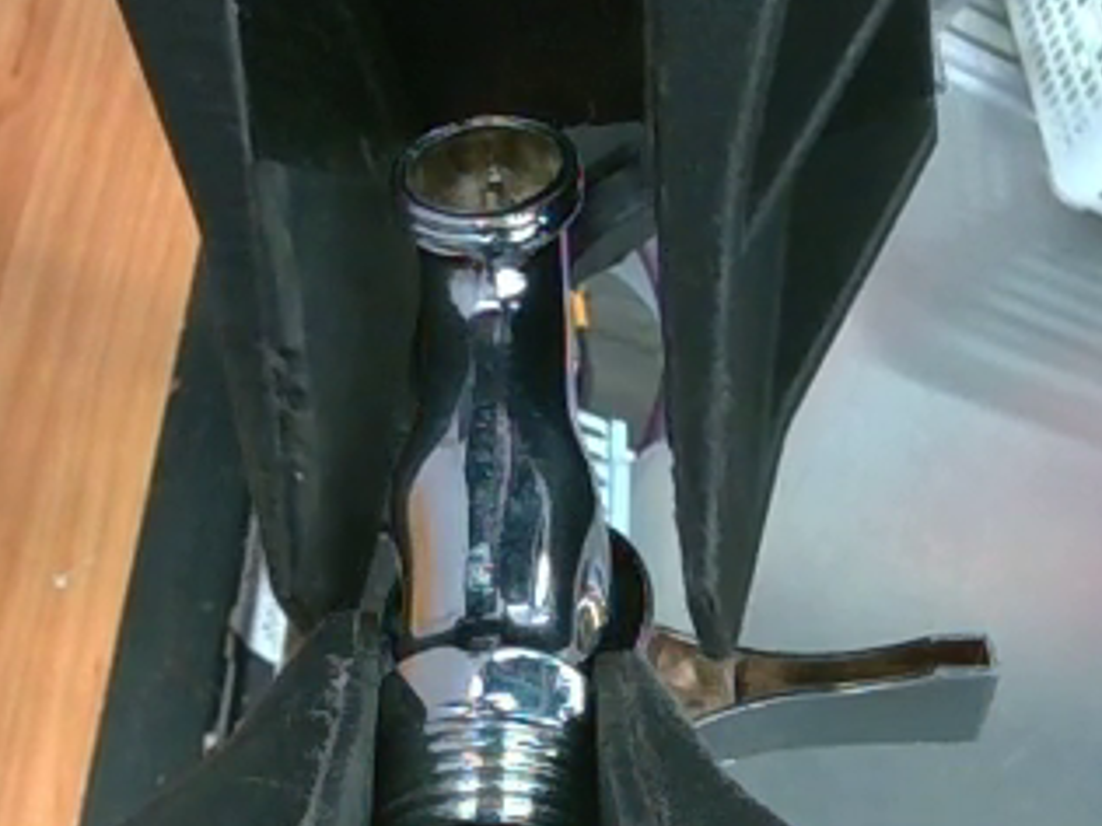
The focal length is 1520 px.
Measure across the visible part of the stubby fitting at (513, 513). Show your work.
Physical size ≈ 1.8 cm
Endpoints: (400, 509), (599, 517)
Apparent size = √((599 − 400)² + (517 − 509)²) = 199 px
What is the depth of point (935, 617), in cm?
59.1
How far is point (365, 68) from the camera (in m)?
0.168
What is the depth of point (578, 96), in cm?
18.9
